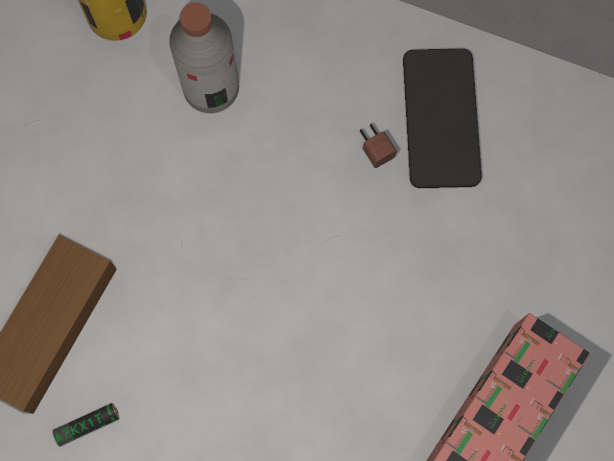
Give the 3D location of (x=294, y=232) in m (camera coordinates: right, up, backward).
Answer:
(-0.014, -0.003, -1.078)

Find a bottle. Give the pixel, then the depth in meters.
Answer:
[204,59], 0.989 meters

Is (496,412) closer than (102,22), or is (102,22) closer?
(496,412)

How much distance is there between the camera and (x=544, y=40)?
1996mm

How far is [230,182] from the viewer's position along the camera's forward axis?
1.09 metres

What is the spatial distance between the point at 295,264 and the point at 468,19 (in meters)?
1.10

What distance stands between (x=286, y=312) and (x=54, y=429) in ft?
0.86

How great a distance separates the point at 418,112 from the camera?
3.625ft

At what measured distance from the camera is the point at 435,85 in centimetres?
111.3

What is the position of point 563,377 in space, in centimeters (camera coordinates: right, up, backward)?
(24.7, -14.2, -96.6)

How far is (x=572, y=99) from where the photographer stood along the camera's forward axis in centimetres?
111.9

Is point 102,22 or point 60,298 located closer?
point 60,298

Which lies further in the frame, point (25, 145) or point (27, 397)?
point (25, 145)

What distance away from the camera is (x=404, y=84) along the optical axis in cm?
111.9

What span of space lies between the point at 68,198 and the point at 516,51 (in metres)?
0.53

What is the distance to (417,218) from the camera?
1083mm

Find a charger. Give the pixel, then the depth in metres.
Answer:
[378,148], 1.075 metres

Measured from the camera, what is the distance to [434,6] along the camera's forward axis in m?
2.01

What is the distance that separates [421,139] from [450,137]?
0.104ft
